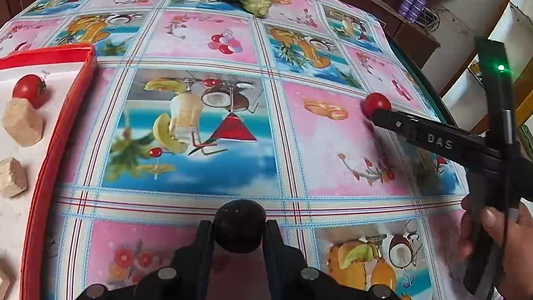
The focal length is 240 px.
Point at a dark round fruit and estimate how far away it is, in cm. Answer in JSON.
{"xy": [241, 220], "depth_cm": 11.0}
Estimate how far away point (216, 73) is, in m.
0.220
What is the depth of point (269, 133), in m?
0.192
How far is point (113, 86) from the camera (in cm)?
18.7
